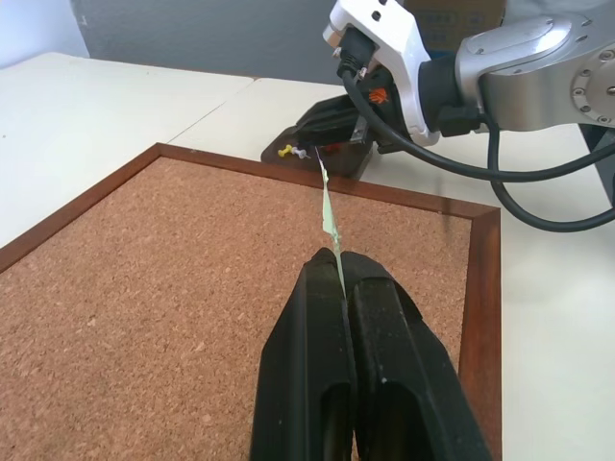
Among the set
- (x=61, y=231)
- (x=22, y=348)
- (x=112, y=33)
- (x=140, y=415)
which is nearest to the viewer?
(x=140, y=415)

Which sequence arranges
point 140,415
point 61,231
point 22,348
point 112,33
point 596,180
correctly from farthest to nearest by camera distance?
point 112,33 > point 596,180 > point 61,231 > point 22,348 > point 140,415

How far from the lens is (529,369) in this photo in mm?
178

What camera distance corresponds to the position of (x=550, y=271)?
22.9 cm

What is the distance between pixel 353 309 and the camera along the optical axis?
6.9 centimetres

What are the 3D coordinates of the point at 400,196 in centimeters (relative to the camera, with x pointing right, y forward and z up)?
(6.7, 27.5, 2.7)

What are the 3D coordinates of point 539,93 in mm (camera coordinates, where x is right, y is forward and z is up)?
(127, 203, 77)

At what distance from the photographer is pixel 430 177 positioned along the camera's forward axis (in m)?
0.31

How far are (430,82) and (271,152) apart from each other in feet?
0.50

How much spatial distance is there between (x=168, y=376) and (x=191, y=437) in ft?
0.10

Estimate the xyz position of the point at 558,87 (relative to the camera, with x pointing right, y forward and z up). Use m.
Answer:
(0.135, 0.199, 0.078)

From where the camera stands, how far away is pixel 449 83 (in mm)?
226

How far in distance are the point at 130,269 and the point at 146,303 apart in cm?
3.3

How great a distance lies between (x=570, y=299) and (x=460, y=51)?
0.16 meters

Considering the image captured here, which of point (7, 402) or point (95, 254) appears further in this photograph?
point (95, 254)

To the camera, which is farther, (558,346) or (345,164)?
(345,164)

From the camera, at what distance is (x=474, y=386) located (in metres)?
0.16

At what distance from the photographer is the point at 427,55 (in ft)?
0.79

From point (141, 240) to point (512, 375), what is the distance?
0.733 ft

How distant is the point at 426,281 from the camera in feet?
0.69

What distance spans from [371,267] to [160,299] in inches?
6.12

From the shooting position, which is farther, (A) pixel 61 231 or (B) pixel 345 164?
(B) pixel 345 164

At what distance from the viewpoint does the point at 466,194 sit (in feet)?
0.95
